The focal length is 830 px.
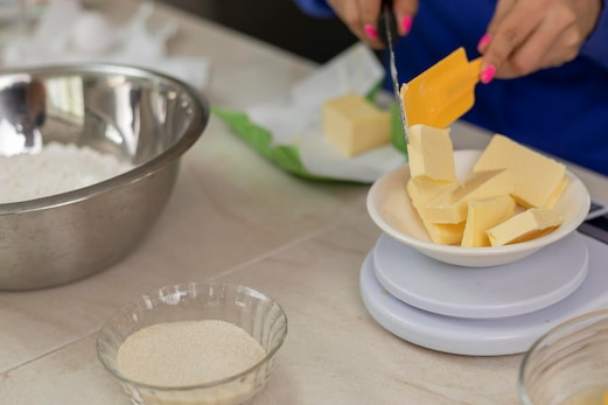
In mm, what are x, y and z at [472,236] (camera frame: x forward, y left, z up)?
(723, -147, -30)

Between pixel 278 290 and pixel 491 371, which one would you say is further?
pixel 278 290

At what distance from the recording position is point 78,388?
0.72 meters

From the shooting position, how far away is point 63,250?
2.67 feet

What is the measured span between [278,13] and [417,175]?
247cm

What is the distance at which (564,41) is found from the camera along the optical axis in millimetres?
962

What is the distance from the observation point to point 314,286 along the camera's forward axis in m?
0.84

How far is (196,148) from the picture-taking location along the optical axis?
1.18 meters

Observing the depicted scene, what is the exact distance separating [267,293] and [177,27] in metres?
0.96

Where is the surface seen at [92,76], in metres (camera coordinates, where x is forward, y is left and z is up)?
(1.09, 0.27, 0.16)

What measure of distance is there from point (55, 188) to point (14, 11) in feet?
2.77

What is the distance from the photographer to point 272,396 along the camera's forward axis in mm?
694

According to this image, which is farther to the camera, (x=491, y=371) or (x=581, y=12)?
(x=581, y=12)

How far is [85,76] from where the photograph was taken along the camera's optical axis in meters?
1.09

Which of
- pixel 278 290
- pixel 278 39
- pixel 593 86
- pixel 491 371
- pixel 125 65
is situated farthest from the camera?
pixel 278 39

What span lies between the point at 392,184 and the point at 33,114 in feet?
1.70

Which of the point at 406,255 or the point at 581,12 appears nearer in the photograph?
the point at 406,255

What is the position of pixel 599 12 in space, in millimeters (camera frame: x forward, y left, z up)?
(1017, -363, 234)

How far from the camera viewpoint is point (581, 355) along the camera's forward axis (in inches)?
24.2

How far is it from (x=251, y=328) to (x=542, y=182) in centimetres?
30

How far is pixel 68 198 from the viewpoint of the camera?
768mm

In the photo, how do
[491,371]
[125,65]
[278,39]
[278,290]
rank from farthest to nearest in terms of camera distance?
[278,39] → [125,65] → [278,290] → [491,371]

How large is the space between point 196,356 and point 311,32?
2448 millimetres
